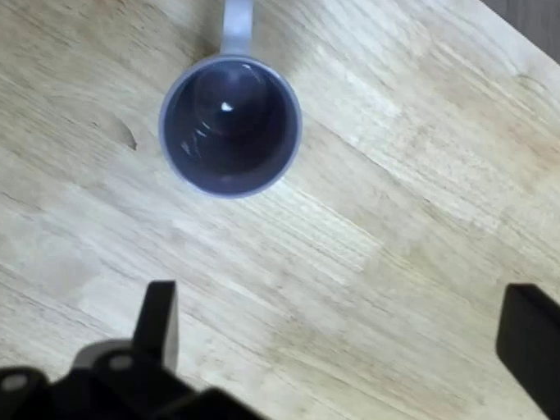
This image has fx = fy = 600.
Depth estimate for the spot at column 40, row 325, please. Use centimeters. 52.9
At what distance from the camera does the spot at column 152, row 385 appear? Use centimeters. 10.5
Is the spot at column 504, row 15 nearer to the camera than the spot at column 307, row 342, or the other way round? spot at column 307, row 342
